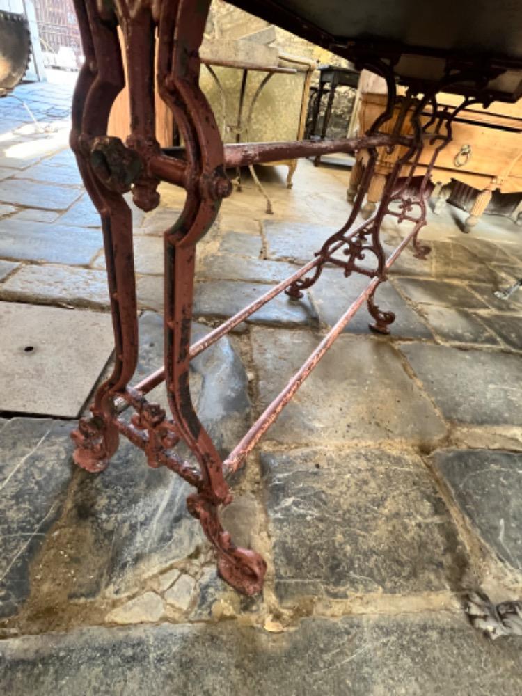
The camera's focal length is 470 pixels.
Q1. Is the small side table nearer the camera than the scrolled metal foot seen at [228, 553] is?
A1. Nope.

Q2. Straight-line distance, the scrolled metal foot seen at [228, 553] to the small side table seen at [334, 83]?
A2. Roughly 112.3 inches.

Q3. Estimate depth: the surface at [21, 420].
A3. Roughly 33.9 inches.

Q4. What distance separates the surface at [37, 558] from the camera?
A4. Roughly 26.6 inches.

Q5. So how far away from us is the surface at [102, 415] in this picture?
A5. Roughly 29.4 inches.

